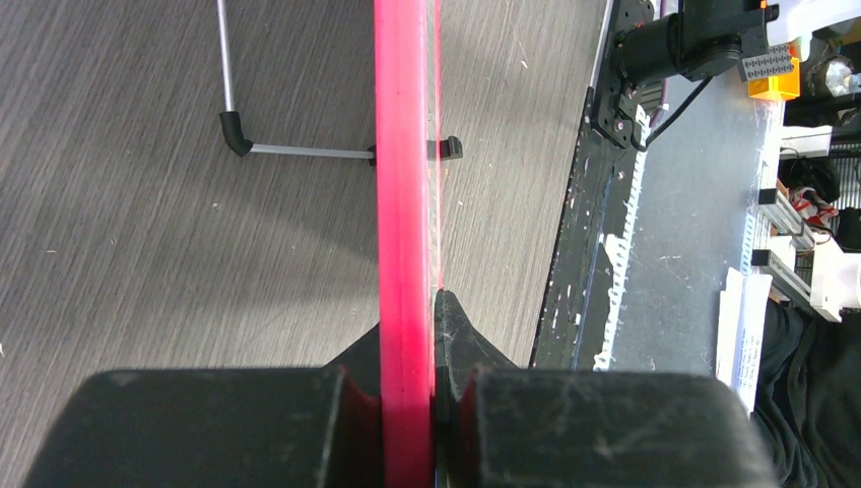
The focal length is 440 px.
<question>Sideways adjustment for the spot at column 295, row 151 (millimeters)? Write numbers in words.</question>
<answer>left eighty-four millimetres</answer>
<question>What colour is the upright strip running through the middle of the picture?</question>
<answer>Bright pinkish red</answer>
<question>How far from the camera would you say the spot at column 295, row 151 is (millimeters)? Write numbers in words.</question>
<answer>two hundred eighty-four millimetres</answer>
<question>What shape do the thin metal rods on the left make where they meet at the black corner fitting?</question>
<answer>An L shape</answer>
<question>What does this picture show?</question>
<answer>A close view past dark gripper jaws and an upright pinkish-red strip, with a grey wood-grain surface, a thin metal frame with black fittings, and a cluttered area with black equipment on the right.</answer>
